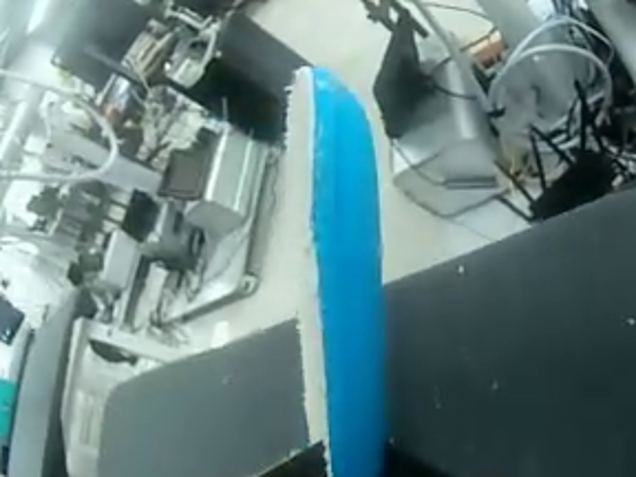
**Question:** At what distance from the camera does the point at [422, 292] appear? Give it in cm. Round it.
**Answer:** 26 centimeters.

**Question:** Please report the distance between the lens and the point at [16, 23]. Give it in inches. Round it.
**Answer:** 134 inches.

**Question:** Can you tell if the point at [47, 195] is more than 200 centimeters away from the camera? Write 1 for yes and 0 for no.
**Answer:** 1

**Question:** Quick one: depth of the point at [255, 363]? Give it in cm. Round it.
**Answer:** 35 centimeters.

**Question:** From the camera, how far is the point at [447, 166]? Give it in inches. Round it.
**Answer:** 37 inches.

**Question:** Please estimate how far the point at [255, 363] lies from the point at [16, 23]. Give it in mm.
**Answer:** 4697 millimeters.

